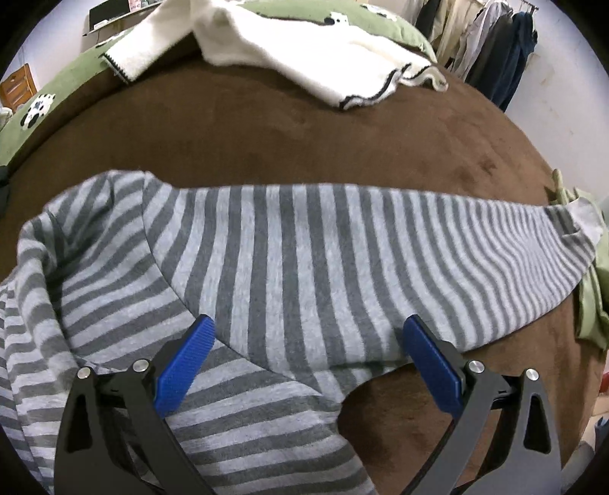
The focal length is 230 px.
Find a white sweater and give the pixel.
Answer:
(305, 50)

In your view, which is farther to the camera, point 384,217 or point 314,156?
point 314,156

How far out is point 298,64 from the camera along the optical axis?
0.830ft

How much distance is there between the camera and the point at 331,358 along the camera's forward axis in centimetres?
11.0

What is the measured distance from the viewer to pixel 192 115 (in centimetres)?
22.6

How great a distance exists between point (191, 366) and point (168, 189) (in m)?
0.123

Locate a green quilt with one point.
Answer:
[57,88]

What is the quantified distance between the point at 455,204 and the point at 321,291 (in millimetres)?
150

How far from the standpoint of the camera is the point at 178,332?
0.364 feet

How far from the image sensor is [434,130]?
26.2cm

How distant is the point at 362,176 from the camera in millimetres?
195

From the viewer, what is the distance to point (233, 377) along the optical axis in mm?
104

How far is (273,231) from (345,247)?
4.8cm

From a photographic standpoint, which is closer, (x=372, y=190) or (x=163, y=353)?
(x=163, y=353)

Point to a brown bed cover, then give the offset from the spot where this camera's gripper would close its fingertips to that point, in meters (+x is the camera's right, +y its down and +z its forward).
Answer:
(305, 126), offset (-0.001, -0.169, 0.094)

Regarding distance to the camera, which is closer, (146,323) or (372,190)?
(146,323)

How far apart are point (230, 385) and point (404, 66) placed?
484 mm

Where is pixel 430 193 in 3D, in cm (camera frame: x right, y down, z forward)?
(10.7, -5.1, 17.9)

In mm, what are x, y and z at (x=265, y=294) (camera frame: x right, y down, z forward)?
(-23, 23, 129)

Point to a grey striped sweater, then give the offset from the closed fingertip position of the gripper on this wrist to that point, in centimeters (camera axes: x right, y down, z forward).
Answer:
(267, 267), offset (-2.3, -2.6, 0.8)

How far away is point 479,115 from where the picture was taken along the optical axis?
1.107 ft
